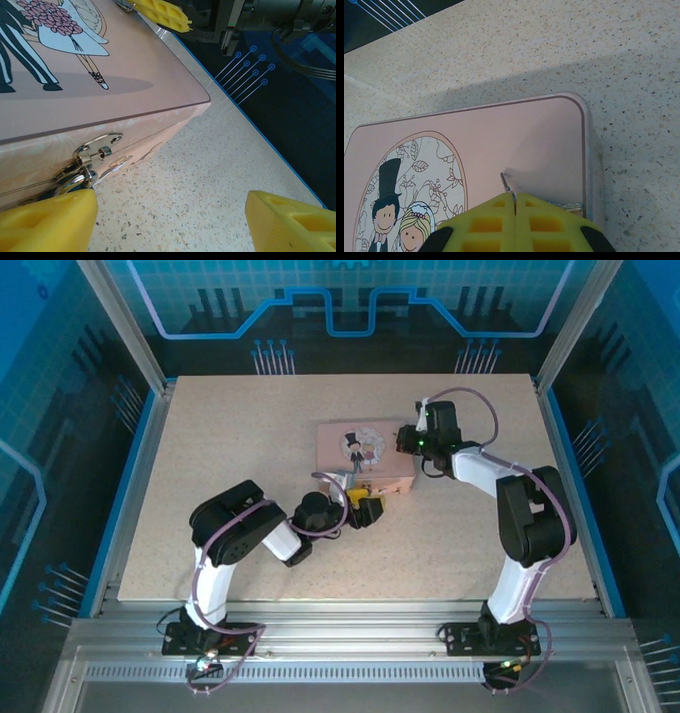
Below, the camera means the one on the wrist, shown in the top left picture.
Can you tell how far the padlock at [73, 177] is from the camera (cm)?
Looks like 8.4 cm.
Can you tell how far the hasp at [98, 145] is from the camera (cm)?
Looks like 8.1 cm.
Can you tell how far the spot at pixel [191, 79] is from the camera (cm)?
Looks like 16.1 cm.
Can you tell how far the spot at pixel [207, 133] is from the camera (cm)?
Looks like 33.4 cm.
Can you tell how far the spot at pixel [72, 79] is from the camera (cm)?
Looks like 7.7 cm.
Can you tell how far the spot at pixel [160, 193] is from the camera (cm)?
Looks like 18.6 cm.
